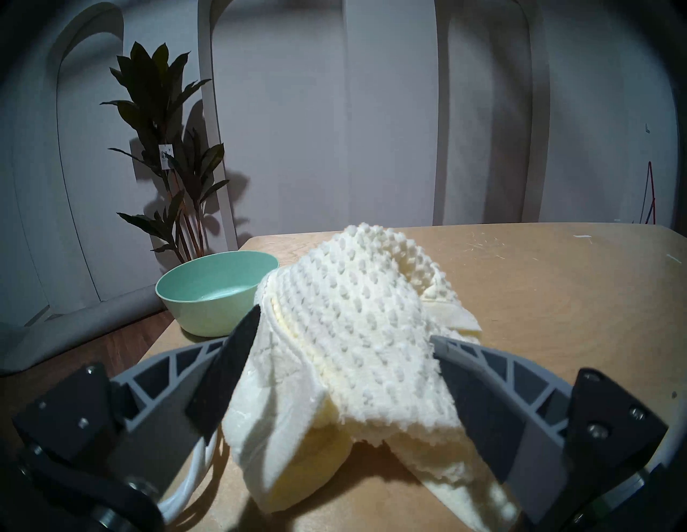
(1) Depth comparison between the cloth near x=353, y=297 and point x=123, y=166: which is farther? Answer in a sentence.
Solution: It's point x=123, y=166.
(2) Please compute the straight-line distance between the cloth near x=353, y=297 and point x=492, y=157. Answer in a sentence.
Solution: My estimate is 6.6 feet.
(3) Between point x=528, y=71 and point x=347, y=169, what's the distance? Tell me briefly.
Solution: About 4.7 feet.
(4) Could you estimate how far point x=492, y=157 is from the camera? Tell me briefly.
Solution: Roughly 5.5 feet.
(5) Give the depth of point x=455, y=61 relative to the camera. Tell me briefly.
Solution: Maybe 4.7 feet.
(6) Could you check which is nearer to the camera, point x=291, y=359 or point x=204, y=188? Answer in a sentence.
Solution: I'd say point x=291, y=359.
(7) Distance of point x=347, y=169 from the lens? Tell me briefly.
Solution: Roughly 5.4 feet from the viewpoint.
